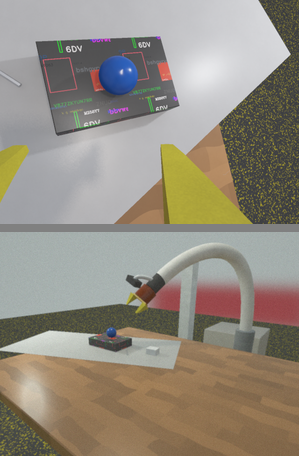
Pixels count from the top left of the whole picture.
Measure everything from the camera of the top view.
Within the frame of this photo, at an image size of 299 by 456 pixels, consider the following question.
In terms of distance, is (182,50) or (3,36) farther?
(182,50)

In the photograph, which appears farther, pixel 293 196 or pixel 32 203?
pixel 293 196

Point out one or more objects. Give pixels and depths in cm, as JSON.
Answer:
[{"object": "box", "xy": [85, 89], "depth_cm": 19.9}, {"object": "ball", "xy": [118, 75], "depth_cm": 17.6}]

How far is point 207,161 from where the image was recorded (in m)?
0.280

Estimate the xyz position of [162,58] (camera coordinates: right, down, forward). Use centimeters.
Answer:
(1.7, -6.9, 24.4)

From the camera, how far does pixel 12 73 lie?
0.205 meters

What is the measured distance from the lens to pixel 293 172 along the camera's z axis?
4.266 feet

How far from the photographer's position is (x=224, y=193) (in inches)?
11.08

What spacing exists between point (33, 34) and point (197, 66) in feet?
0.748

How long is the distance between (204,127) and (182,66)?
9.9 cm

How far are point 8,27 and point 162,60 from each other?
0.586 ft

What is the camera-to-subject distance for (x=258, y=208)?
1.128 m

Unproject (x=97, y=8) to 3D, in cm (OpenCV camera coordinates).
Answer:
(-7.0, -14.1, 25.7)

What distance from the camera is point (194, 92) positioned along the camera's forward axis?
0.962 feet

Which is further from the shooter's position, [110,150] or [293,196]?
[293,196]

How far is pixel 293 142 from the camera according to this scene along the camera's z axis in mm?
1357

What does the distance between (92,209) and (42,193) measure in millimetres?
55

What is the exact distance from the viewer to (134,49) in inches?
9.07
